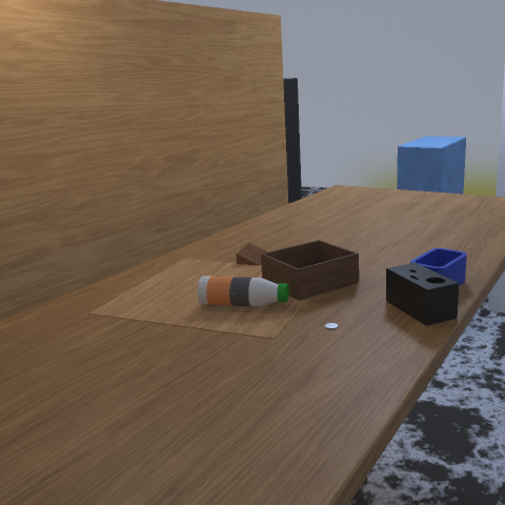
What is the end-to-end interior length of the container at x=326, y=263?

5 inches.

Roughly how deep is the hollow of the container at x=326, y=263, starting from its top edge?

2 inches.

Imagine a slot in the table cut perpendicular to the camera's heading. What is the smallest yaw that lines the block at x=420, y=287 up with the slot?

70°.

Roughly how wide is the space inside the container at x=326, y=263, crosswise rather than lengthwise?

4 inches.

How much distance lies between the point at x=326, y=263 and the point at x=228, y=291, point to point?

7 inches.

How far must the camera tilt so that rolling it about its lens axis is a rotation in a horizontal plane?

73°.

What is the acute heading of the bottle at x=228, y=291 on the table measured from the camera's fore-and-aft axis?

74°.

